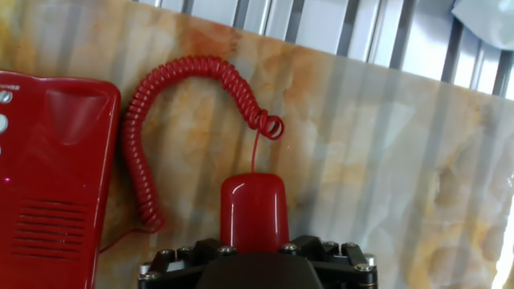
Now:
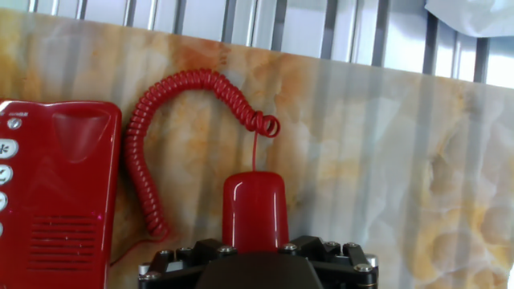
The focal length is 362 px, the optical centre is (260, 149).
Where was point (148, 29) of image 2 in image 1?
[156, 5]
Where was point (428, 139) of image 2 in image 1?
[439, 150]
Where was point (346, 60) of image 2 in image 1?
[363, 59]
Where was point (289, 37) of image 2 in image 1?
[305, 28]
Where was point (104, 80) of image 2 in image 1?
[104, 57]
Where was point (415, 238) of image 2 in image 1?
[414, 249]
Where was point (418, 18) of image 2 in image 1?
[443, 22]
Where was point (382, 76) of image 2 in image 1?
[399, 80]
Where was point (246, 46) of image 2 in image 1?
[259, 34]
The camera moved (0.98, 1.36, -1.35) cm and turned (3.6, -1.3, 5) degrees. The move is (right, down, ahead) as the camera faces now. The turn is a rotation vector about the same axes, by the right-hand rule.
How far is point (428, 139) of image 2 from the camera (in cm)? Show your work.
Match in image 1: (439, 150)
Lens distortion: small
With the camera's turn undone = (439, 150) rotated by (-3.6, 1.3, -5) degrees = (450, 157)
Shift in x = 450 - 428 = 22 px
Pixels from centre = 450 - 260 = 190 px
Depth = (focal length * move right - pixels from centre * move ahead) / shift = (362 * 0.98 - 190 * (-1.35)) / 22 = (354.76 - (-256.5)) / 22 = 611.26 / 22 = 27.8 cm
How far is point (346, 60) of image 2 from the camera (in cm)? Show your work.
Match in image 1: (363, 59)
Lens distortion: small
With the camera's turn undone = (363, 59) rotated by (-3.6, 1.3, -5) degrees = (363, 73)
Shift in x = 363 - 346 = 17 px
Pixels from centre = 363 - 260 = 103 px
Depth = (focal length * move right - pixels from centre * move ahead) / shift = (362 * 0.98 - 103 * (-1.35)) / 17 = (354.76 - (-139.05)) / 17 = 493.81 / 17 = 29.0 cm
